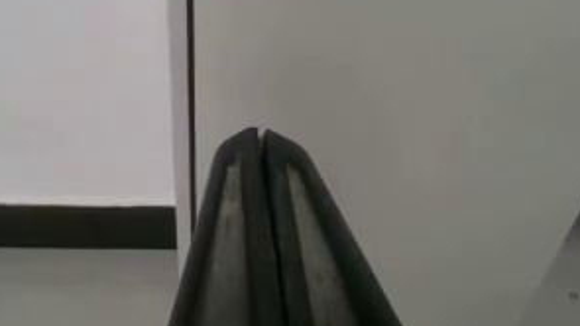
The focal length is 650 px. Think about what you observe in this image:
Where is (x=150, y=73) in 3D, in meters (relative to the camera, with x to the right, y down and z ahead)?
(-0.130, -0.082, 0.590)

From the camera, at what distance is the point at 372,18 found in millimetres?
290

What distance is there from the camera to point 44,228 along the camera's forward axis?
0.695m

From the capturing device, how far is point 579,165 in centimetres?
36.2

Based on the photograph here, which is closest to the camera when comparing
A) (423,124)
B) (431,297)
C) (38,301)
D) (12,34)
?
(423,124)

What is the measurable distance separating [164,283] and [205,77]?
1.464 feet

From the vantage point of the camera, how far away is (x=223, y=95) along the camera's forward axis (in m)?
0.306

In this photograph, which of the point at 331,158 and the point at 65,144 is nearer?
the point at 331,158

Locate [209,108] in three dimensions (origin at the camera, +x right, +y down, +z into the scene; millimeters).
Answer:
(-40, -26, 310)

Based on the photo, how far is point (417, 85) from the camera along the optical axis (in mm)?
316

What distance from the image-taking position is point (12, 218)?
0.683 meters

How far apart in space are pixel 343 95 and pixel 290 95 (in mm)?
25

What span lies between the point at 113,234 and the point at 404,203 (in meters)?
0.434

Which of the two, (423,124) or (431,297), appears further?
(431,297)

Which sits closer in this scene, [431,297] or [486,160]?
[486,160]

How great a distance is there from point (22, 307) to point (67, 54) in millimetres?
280

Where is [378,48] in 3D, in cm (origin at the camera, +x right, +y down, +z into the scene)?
(3.8, -5.1, 30.0)

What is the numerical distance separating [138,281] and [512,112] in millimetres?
482

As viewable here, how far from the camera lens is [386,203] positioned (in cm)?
36.6

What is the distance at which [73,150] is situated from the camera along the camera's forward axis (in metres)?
0.638

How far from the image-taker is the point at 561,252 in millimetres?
614

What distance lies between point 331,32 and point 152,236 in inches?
18.90

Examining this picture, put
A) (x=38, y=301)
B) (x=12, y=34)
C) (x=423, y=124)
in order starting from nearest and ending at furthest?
(x=423, y=124), (x=12, y=34), (x=38, y=301)
